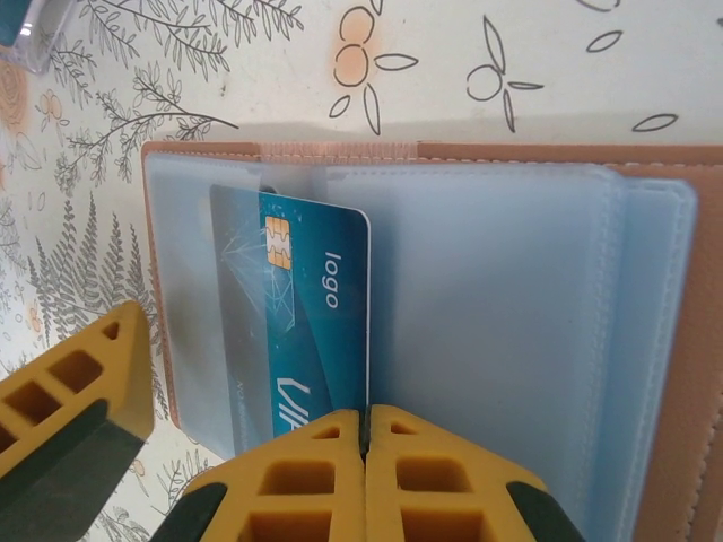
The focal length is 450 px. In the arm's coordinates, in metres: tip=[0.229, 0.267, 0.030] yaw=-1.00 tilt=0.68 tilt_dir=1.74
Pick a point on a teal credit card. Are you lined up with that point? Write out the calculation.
Teal credit card: pixel (322, 306)
Spot straight below the gripper: (397, 408)
Gap right in the image ~ -0.014 m
Gap up in the image ~ 0.024 m
Image right, in the arm's axes = (cos(yaw), sin(yaw)) = (cos(-1.00), sin(-1.00)) = (0.540, -0.841)
Image up, in the arm's axes = (-sin(yaw), cos(yaw)) = (0.841, 0.540)
Move = gap right * image right + gap up * image up = -0.014 * (0.540, -0.841) + 0.024 * (0.841, 0.540) = (0.013, 0.025) m
Goal = tip + move = (0.229, 0.267) + (0.013, 0.025) = (0.242, 0.292) m
Length of the move = sqrt(0.013**2 + 0.025**2) = 0.028 m
Lined up (within 0.02 m)? 0.028 >= 0.02, so no
